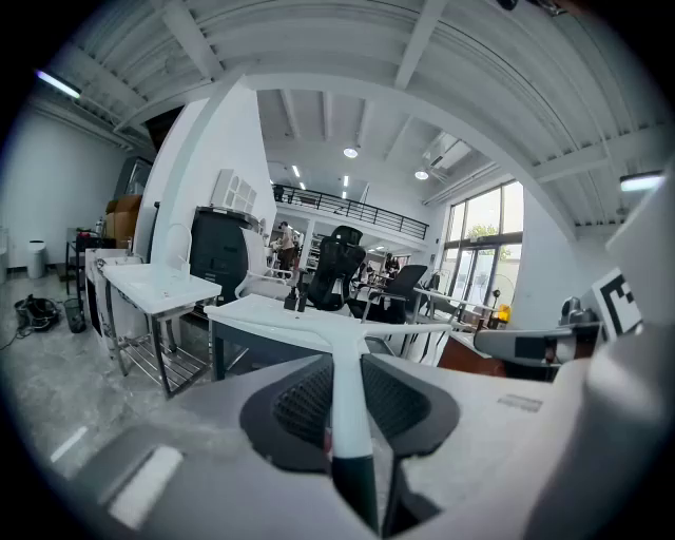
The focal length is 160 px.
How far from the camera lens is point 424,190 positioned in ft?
19.108

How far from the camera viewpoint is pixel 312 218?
5.854m

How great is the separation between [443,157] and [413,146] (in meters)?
1.341

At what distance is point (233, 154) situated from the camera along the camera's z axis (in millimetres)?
2074

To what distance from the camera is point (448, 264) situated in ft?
16.713

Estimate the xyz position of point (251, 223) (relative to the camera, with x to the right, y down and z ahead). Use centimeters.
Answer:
(-80.3, -45.3, 128.7)

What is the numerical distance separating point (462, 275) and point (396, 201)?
3.752 meters

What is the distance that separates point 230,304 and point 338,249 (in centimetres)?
98.5

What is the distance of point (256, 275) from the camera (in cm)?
104.5

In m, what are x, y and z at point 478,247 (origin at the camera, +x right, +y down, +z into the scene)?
(4.038, -0.773, 3.822)

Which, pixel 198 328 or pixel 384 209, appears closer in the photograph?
pixel 198 328

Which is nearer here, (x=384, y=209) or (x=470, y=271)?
(x=470, y=271)

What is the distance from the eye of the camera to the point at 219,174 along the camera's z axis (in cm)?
200.9

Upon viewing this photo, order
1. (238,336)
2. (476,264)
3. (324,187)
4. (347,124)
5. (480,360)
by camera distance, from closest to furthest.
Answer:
(238,336) → (480,360) → (476,264) → (347,124) → (324,187)

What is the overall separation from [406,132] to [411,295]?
547.1 centimetres

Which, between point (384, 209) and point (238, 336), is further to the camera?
point (384, 209)

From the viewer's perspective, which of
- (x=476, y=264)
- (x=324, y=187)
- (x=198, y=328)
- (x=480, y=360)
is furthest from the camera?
(x=324, y=187)

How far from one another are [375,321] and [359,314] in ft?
0.819

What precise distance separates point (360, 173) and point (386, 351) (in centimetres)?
631.1

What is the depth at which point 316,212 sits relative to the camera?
578.4 cm

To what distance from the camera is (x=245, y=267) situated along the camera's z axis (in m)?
1.278

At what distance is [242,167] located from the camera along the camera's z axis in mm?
2424

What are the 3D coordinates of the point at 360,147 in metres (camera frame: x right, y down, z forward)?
(0.713, -4.753, 5.050)
